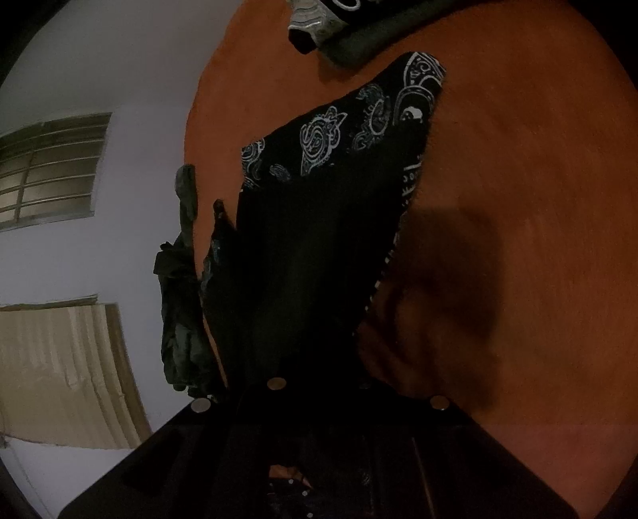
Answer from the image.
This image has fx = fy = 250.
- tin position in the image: Not in frame
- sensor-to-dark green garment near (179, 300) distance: 749 mm
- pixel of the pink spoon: No pink spoon in this image
